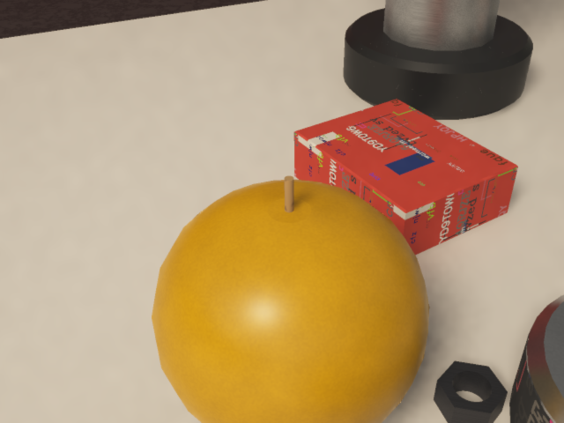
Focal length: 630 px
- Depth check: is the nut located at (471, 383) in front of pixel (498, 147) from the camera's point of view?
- Yes
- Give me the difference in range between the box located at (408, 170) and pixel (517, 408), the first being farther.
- 88 millimeters
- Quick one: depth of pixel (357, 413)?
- 162 millimeters
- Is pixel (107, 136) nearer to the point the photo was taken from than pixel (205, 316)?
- No
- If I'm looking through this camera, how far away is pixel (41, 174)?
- 333 millimeters
